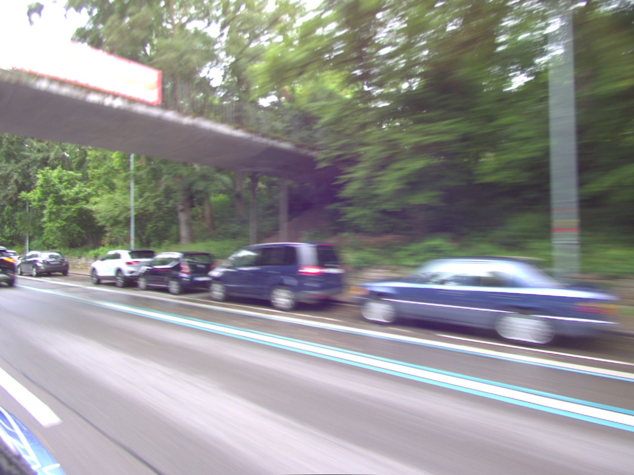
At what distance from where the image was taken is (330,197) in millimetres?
25029

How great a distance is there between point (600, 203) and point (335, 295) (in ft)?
31.2

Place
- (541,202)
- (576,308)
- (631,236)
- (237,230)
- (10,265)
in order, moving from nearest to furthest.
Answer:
(576,308) < (631,236) < (541,202) < (10,265) < (237,230)

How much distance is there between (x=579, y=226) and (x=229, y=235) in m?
17.6

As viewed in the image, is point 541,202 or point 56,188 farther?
point 56,188

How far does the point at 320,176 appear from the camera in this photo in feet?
63.4

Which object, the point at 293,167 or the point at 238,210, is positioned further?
the point at 238,210

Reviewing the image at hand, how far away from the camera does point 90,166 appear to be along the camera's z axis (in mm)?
35357

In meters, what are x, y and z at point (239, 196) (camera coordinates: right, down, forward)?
(-4.76, -2.46, 24.79)

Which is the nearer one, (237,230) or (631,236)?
(631,236)

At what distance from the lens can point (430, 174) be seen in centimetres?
1149

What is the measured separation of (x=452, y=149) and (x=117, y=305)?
1065cm

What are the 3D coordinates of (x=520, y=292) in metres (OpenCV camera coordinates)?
(3.34, 0.88, 6.38)

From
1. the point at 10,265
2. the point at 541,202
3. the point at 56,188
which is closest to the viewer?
the point at 541,202

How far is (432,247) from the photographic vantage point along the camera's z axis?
12.0 m

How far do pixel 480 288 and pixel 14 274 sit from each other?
55.2 feet

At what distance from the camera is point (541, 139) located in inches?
386

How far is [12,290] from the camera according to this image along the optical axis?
635 inches

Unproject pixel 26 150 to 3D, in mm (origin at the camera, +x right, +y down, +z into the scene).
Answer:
(-25530, -7462, 35841)

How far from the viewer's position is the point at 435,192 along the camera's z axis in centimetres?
1143

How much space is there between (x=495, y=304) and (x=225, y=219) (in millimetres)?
23865

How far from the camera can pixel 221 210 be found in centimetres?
3074

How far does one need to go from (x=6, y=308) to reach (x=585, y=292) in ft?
42.5
